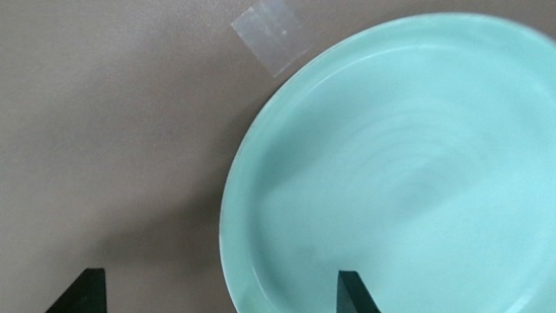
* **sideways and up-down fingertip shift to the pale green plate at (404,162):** right: 84mm / up: 46mm
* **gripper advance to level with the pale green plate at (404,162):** 24mm
